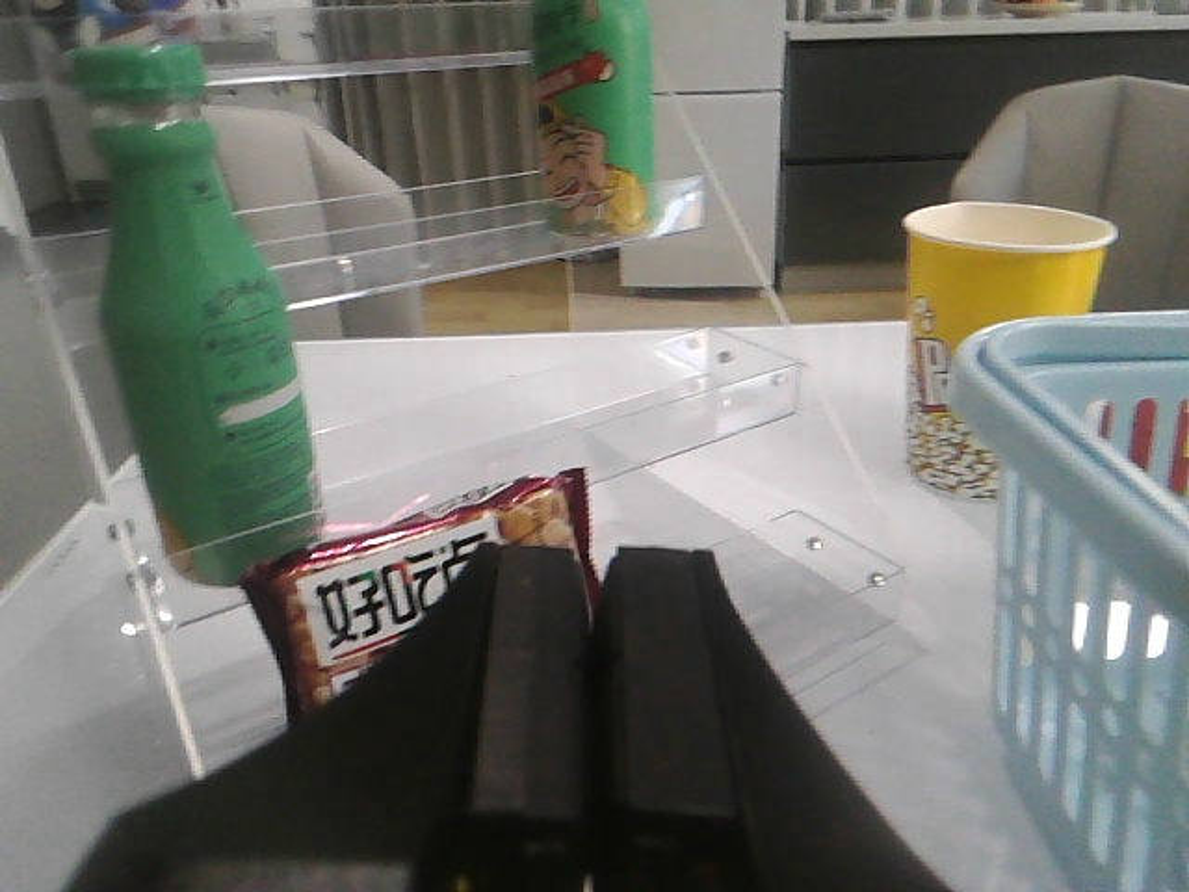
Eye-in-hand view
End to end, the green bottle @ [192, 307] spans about 18.7 cm.
